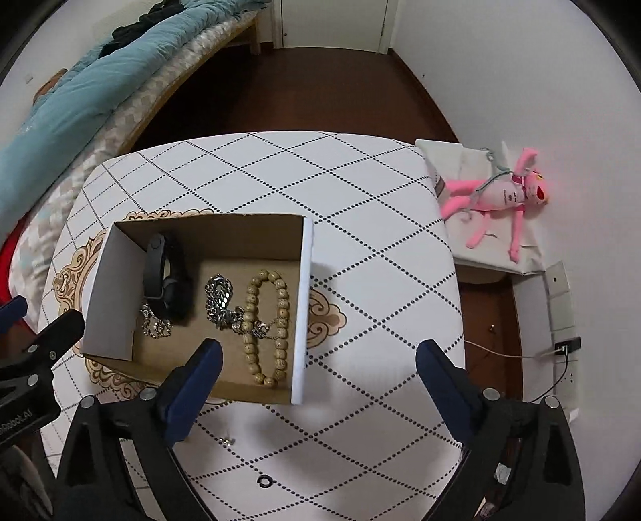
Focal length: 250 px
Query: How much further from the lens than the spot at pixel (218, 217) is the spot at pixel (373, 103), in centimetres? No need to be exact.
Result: Approx. 87 cm.
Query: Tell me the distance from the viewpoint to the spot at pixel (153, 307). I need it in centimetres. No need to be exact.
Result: Approx. 17 cm.
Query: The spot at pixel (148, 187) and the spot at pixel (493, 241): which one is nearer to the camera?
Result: The spot at pixel (148, 187).
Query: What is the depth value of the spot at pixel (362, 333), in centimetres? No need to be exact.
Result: Approx. 20 cm.
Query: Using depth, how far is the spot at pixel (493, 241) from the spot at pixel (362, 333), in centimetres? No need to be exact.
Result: Approx. 55 cm.
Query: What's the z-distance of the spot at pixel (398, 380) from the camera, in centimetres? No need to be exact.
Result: Approx. 19 cm.
